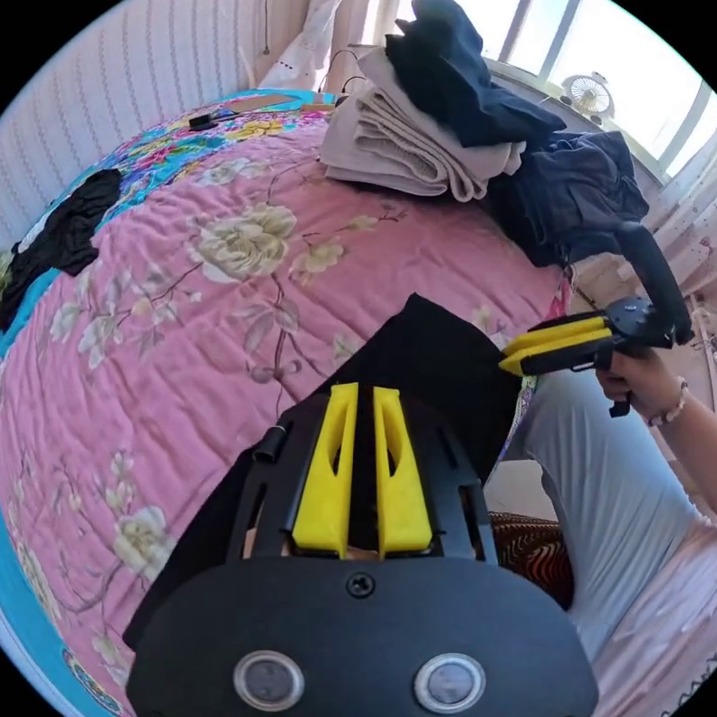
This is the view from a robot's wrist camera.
What's the z-distance of pixel (237,280) from the camera? (Unit: mm) Roughly is fine. Digits only. 405
What's the z-distance of pixel (242,217) from the camera? (Unit: mm) Roughly is fine. Digits only. 470
What's the z-distance of pixel (208,492) from the camera? (Unit: mm) Roughly is fine. Digits only. 254
What's the z-distance of pixel (586,396) from the camera? (Unit: mm) Roughly is fine. Digits only. 351
What's the z-distance of pixel (241,315) from the camera? (Unit: mm) Roughly is fine. Digits only. 369
What's the z-distance of pixel (560,559) from the camera? (Unit: mm) Roughly is fine. Digits only. 283
